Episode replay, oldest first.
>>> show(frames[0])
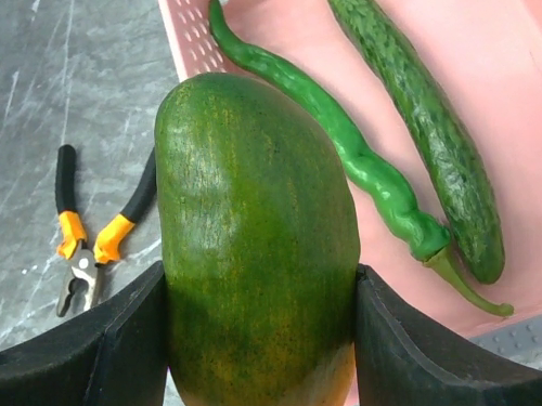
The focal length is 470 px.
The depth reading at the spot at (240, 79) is 12.0cm.
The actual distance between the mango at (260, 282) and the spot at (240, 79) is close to 5.1cm.
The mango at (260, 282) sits 11.4cm from the camera.
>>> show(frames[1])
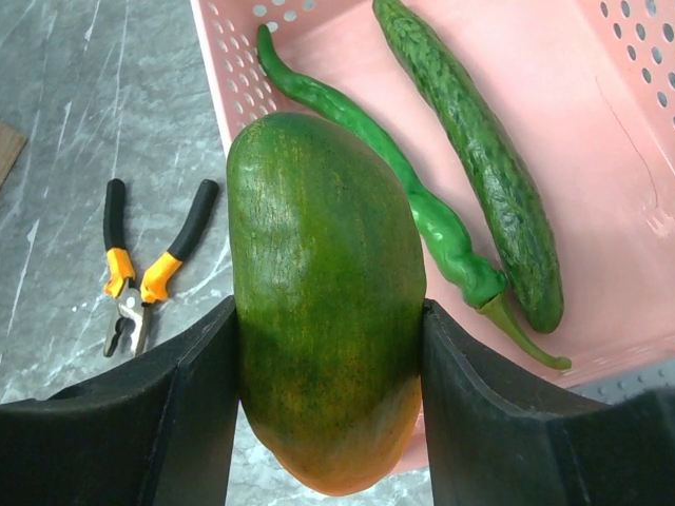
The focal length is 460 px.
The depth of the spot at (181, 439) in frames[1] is 8.5cm.
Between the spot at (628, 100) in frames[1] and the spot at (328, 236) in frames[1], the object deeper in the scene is the spot at (628, 100) in frames[1].
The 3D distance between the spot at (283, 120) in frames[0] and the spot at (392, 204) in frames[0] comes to 16.2cm.
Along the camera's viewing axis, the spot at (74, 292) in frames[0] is 34.6cm out.
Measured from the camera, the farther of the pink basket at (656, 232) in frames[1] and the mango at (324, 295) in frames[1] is the pink basket.
